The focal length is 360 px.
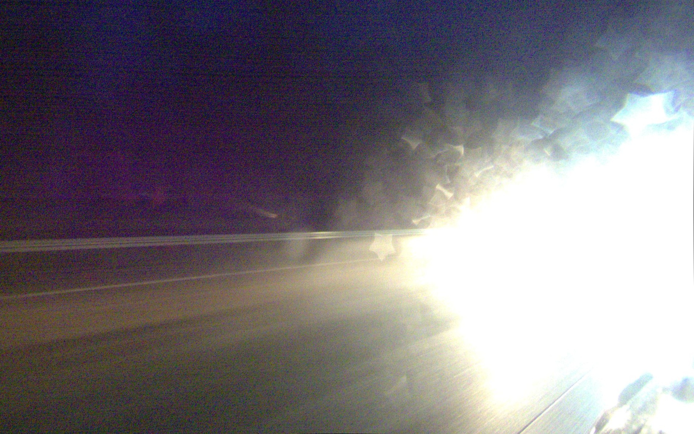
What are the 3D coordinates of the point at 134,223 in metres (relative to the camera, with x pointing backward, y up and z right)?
(-16.02, -0.47, -9.29)

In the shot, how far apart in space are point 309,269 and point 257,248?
4891 millimetres

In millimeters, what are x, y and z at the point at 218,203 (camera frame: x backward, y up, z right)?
(-24363, 613, -8447)

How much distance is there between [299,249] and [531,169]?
49.7 m

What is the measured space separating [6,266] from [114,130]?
16.4 m

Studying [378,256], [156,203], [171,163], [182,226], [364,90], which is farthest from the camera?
[171,163]

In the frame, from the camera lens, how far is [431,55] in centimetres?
106

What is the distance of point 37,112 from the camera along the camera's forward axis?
21024 mm

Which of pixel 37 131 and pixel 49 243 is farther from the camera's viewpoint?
pixel 37 131

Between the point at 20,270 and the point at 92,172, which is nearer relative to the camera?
the point at 20,270

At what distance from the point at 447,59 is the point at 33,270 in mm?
11874

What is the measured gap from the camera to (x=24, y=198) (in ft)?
88.1

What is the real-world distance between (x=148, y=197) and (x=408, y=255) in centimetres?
2073

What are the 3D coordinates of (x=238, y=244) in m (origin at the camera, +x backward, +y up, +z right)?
(-16.40, -1.40, -4.76)

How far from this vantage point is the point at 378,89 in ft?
4.19

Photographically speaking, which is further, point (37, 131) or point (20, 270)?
point (37, 131)

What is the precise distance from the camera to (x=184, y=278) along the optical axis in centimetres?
842

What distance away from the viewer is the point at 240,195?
26.2 m

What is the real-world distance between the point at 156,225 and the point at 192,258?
18.4 feet

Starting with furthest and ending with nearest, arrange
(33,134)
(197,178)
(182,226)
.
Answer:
(197,178) → (33,134) → (182,226)

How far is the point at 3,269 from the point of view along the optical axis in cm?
1018

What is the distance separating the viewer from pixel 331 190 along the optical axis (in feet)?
130

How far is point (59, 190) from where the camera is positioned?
17.9 m
